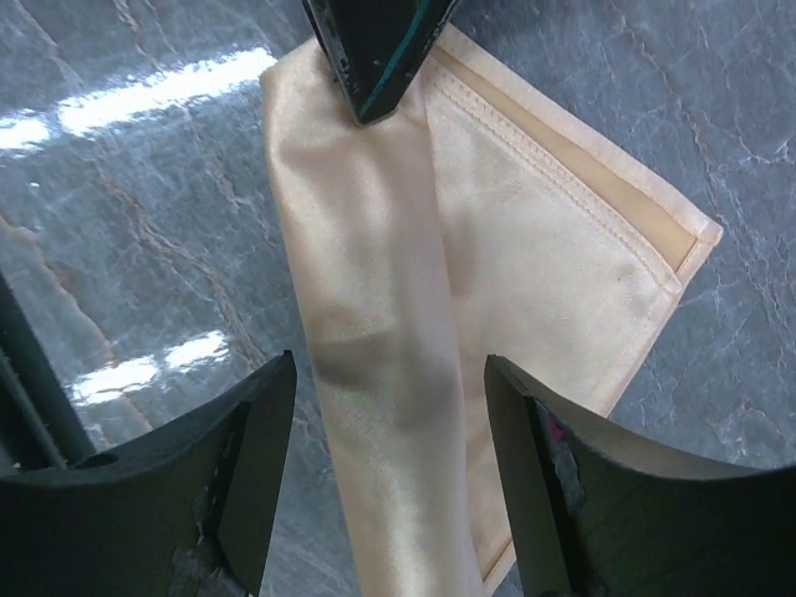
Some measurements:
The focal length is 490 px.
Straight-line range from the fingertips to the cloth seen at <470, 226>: 6.1 cm.
